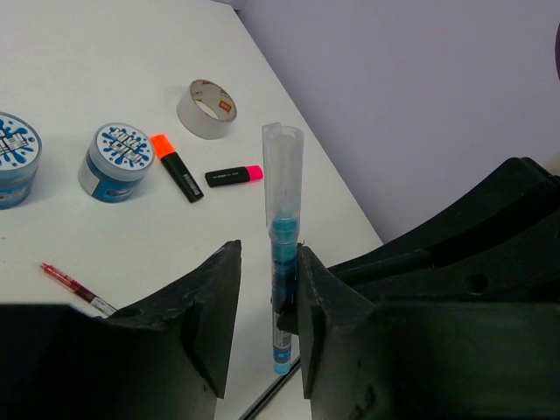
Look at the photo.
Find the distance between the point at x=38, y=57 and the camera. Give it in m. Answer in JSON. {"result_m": 0.429}
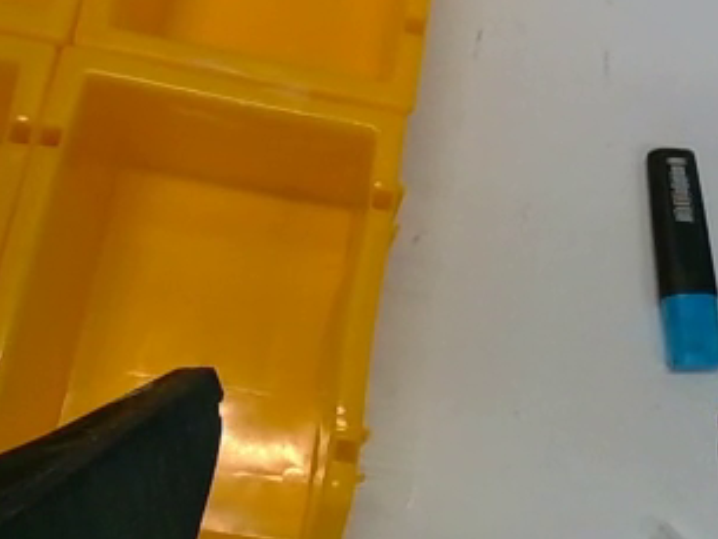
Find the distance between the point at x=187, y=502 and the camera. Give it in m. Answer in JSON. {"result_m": 0.140}
